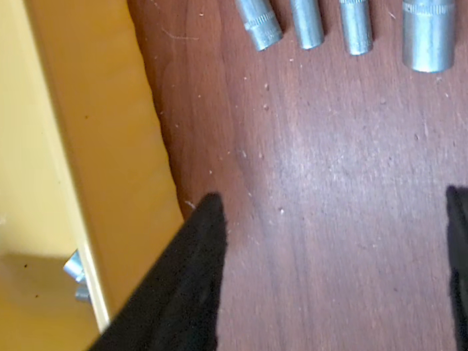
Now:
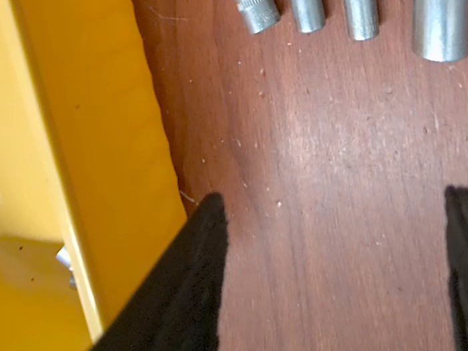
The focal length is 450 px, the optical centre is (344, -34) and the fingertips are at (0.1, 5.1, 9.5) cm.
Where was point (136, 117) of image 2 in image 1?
[139, 130]
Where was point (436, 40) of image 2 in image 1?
[424, 53]
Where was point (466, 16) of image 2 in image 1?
[449, 32]
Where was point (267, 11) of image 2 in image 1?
[271, 30]
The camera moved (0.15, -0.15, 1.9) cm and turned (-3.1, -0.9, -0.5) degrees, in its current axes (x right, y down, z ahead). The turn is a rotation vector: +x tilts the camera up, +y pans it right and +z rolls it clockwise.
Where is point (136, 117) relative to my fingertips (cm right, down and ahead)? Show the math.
Match in image 1: (139, 130)
Lens distortion: small
Without the rotation = (139, 130) rotated by (3.1, 0.9, 0.5) degrees = (150, 100)
Parallax in y = 100 − 117 = -17 px
Pixels from centre = 100 − (-34) = 134 px
Depth = (focal length × move down − pixels from centre × move ahead) / parallax = (450 × (-0.15) − 134 × 1.9) / (-17) = (-67.5 − 254.6) / (-17) = -322.1 / (-17) = 18.9 cm
Right of the camera ≈ -8.7 cm
Down from the camera ≈ 6.0 cm
From the fingertips = (right, down, depth) − fingertips = (-8.7, 6.0, 18.9) − (0.1, 5.1, 9.5) = (-8.8, 0.9, 9.4) cm
Between the fingers? no
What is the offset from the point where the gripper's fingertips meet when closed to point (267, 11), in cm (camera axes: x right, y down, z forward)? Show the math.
Match in image 1: (271, 30)
Lens distortion: small
Without the rotation = (271, 30) rotated by (3.1, 0.9, 0.5) degrees = (278, 5)
Parallax in x = 278 − 267 = 11 px
Pixels from centre = 278 − 344 = -66 px
Depth = (focal length × move right − pixels from centre × move ahead) / parallax = (450 × 0.15 − (-66) × 1.9) / 11 = (67.5 − (-125.4)) / 11 = 192.9 / 11 = 17.5 cm
Right of the camera = (x − centre x) × depth / focal length = (267 − 344) × 17.5 / 450 = -3.0 cm
Down from the camera = (y − centre y) × depth / focal length = (11 − (-34)) × 17.5 / 450 = 1.8 cm
From the fingertips = (right, down, depth) − fingertips = (-3.0, 1.8, 17.5) − (0.1, 5.1, 9.5) = (-3.1, -3.3, 8.0) cm
Between the fingers? no
